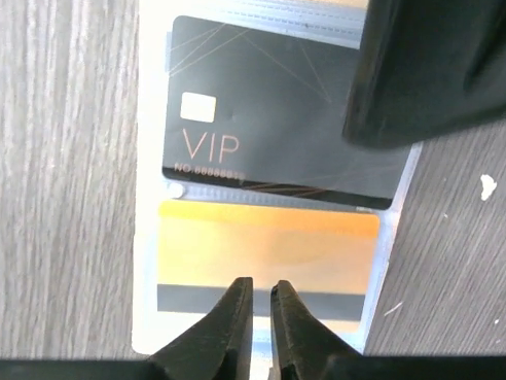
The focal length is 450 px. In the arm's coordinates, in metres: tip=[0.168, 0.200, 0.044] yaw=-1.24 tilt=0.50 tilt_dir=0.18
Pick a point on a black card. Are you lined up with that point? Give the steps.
Black card: pixel (259, 84)
Where the gripper would land: (254, 256)
Gap right in the picture ≈ 0.002 m
Gap up in the picture ≈ 0.064 m
Picture right, in the arm's axes = (cos(yaw), sin(yaw)) = (cos(-1.24), sin(-1.24)) = (0.325, -0.946)
Picture up, in the arm's axes = (-sin(yaw), cos(yaw)) = (0.946, 0.325)
Move = gap right × picture right + gap up × picture up = 0.002 × (0.325, -0.946) + 0.064 × (0.946, 0.325) = (0.061, 0.019) m
Goal = tip + move = (0.168, 0.200) + (0.061, 0.019) = (0.229, 0.219) m
Length of the move = √(0.061² + 0.019²) = 0.064 m
Lined up (within 0.02 m)? 0.064 ≥ 0.02, so no
